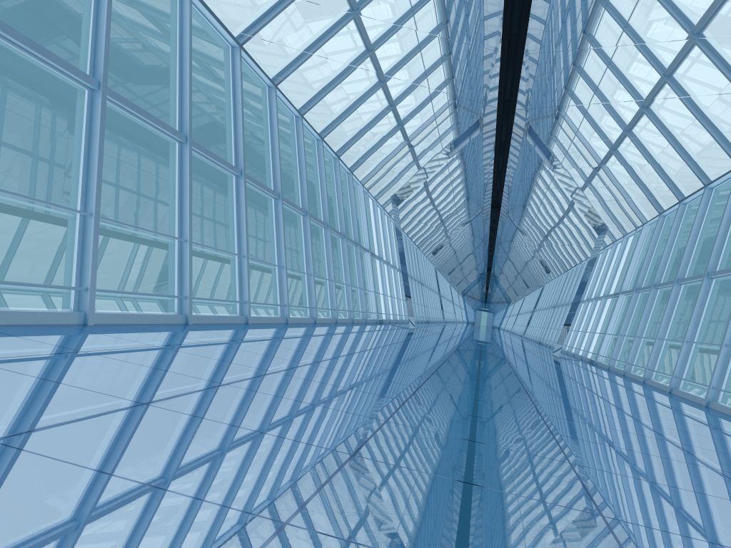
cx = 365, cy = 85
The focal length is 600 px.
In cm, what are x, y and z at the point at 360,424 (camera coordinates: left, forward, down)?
(3, 326, 183)

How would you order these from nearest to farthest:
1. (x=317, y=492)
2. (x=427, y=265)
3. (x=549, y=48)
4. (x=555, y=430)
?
(x=317, y=492)
(x=555, y=430)
(x=549, y=48)
(x=427, y=265)

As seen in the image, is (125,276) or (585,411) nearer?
(585,411)

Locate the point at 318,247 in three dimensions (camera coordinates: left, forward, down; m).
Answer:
(2.26, 28.74, 7.72)

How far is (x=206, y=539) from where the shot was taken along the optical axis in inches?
59.7

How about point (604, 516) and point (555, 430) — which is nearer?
point (604, 516)

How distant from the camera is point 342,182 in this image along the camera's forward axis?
114 feet

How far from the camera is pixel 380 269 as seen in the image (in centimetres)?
2112

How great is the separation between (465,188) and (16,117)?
1575 inches

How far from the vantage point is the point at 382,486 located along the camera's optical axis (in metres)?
2.22

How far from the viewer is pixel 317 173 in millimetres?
32899

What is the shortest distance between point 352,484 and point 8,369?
6.28ft

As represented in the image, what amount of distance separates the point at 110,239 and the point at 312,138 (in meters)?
13.7

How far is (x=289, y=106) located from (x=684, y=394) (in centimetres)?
935

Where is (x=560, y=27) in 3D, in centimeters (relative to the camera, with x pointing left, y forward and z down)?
(-204, 632, -61)

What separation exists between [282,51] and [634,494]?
8.22m

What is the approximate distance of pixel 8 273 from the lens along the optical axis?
128 ft

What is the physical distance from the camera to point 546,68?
24.2 ft

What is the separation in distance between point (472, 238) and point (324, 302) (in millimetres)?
7679

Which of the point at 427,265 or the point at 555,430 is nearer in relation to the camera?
the point at 555,430

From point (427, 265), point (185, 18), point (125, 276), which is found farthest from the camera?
point (427, 265)

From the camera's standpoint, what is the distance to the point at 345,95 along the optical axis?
11.3 m

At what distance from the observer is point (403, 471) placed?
248 cm
